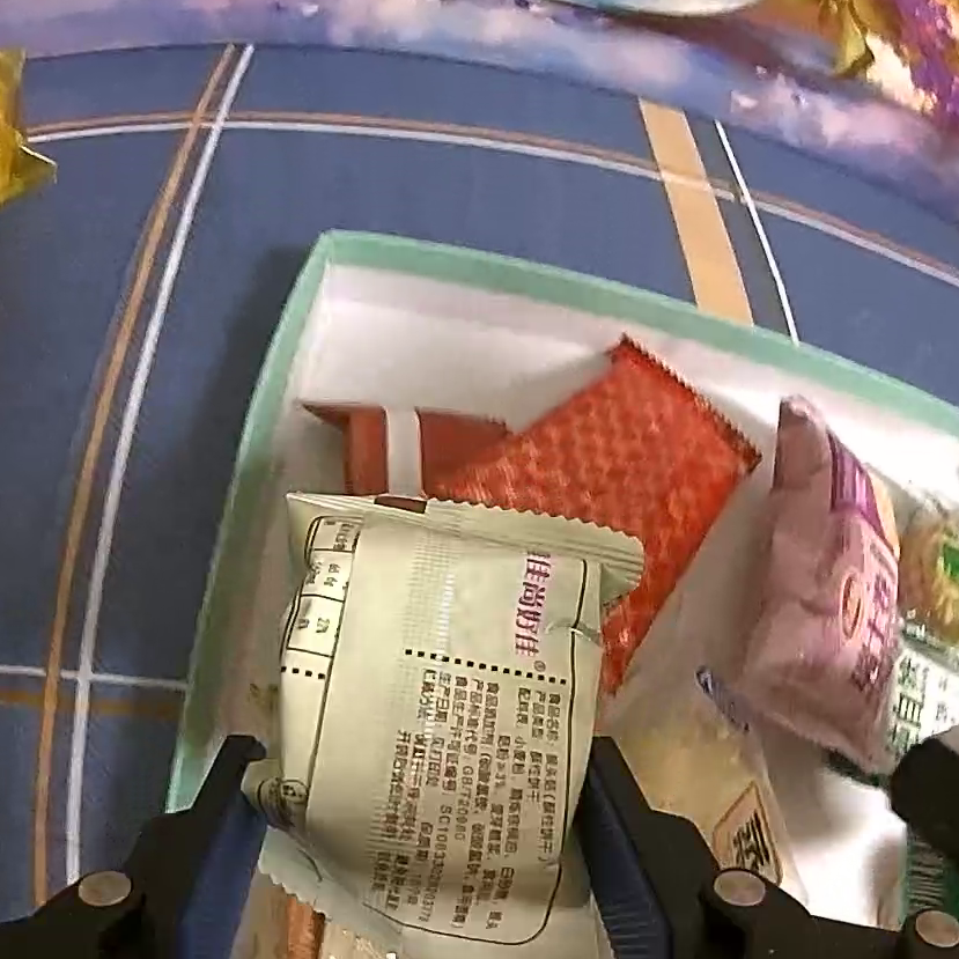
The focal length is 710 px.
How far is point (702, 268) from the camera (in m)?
0.252
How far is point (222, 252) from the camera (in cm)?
22.5
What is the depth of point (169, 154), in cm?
23.9
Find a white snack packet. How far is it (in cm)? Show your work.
Position in the image: (432, 750)
Endpoints: (279, 729), (585, 761)
Apparent span = √((585 - 279)² + (761 - 729)²) = 308 px
Actual span ≈ 4.7 cm
Distance = focal length · actual span / apparent span = 710 · 4.7 / 308 = 10.8 cm
